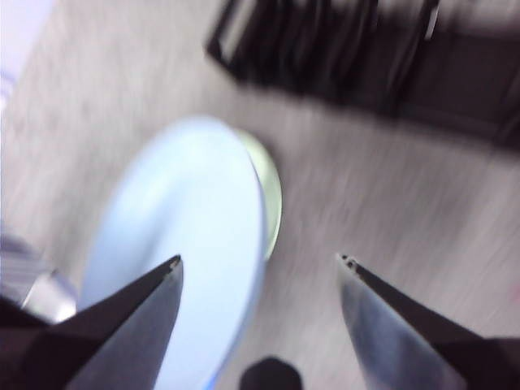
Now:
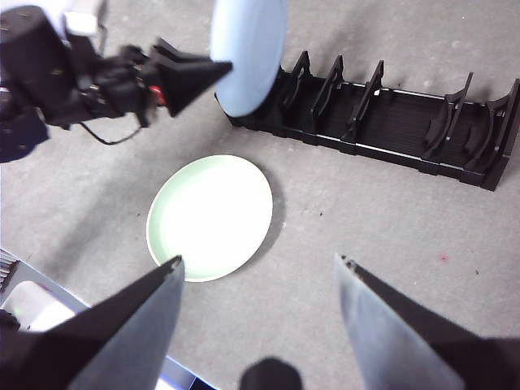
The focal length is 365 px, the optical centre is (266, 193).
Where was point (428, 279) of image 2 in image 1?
[495, 316]
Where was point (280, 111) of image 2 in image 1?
[289, 68]
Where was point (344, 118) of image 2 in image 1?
[382, 71]
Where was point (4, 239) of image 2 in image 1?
[17, 226]
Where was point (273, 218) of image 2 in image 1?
[285, 215]
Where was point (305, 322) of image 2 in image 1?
[325, 355]
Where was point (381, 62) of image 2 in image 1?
out of view
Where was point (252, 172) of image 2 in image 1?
[258, 154]
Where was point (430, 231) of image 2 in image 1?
[503, 244]
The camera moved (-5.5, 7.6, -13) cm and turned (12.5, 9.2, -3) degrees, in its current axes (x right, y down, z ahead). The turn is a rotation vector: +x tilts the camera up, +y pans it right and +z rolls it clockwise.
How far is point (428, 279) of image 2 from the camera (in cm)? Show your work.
In image 1: (495, 316)
Lens distortion: small
Corrected for the turn = (495, 316) rotated by (-12.5, -9.2, 3) degrees = (430, 409)
Parallax in y = 409 - 279 = 130 px
Pixels from centre = 409 - 193 = 216 px
Depth = (focal length · move down - pixels from centre · move ahead) / parallax = (365 · 7.6 - 216 · (-13)) / 130 = (2774 - (-2808)) / 130 = 5582 / 130 = 42.9 cm
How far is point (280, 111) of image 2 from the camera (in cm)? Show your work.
In image 1: (289, 68)
Lens distortion: small
Corrected for the turn = (289, 68) rotated by (-12.5, -9.2, 3) degrees = (235, 152)
Parallax in x = 235 - 280 = -45 px
Pixels from centre = 235 - 266 = -31 px
Depth = (focal length · move right - pixels from centre · move ahead) / parallax = (365 · (-5.5) - (-31) · (-13)) / (-45) = (-2007.5 - 403) / (-45) = -2410.5 / (-45) = 53.6 cm
